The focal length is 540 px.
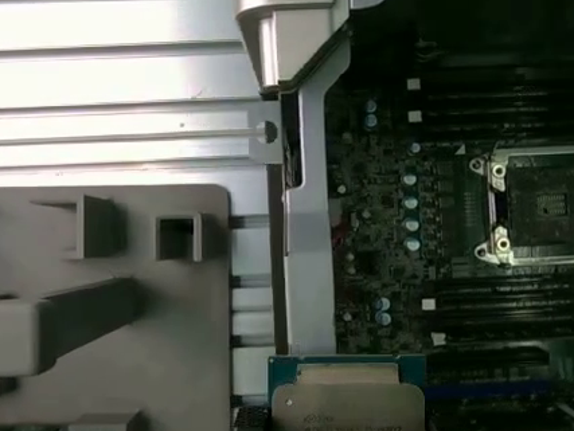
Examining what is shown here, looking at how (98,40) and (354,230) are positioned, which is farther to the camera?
(98,40)

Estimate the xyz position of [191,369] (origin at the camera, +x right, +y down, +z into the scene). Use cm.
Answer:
(-6.2, 10.2, 35.3)

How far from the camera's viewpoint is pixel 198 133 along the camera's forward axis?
1.197 ft

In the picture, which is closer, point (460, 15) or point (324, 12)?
point (324, 12)

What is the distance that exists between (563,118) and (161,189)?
0.871 ft

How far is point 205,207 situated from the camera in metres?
0.358

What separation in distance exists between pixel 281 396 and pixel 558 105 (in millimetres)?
282

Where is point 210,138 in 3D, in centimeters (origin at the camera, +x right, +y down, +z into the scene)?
(-5.1, -5.2, 36.4)

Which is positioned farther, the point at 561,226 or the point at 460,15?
the point at 561,226

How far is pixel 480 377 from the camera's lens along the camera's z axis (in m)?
0.328

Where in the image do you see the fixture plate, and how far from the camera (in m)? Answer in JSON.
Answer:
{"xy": [190, 361], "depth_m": 0.353}

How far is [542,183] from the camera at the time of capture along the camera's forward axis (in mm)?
331

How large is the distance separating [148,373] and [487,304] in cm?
22.4

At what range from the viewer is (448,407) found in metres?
0.310

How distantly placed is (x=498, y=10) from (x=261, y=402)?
271 millimetres

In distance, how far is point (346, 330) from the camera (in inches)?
13.15

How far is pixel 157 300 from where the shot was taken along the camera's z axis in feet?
1.166

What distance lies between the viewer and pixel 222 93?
0.365m
